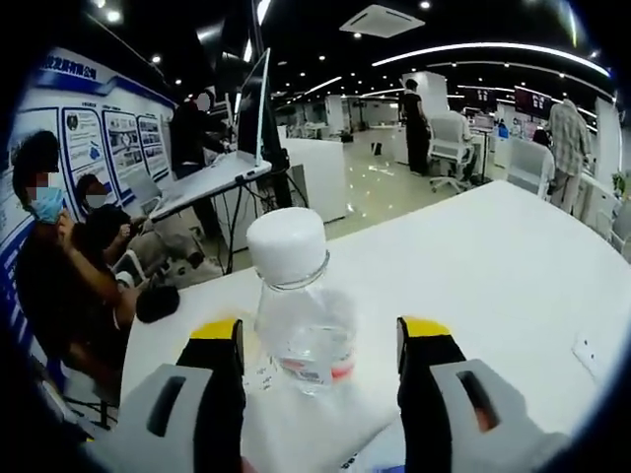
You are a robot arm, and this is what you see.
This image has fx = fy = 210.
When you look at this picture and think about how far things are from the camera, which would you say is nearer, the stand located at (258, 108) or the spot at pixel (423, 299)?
Closer: the spot at pixel (423, 299)
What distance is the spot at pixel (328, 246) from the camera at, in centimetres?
36 centimetres from the camera.
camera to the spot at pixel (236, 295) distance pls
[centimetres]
Somewhere near 28 centimetres.
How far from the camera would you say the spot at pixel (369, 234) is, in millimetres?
I'd estimate 381 millimetres.
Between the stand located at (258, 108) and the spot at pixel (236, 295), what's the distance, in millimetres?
It comes to 327 millimetres.
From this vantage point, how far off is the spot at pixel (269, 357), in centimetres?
19 centimetres.
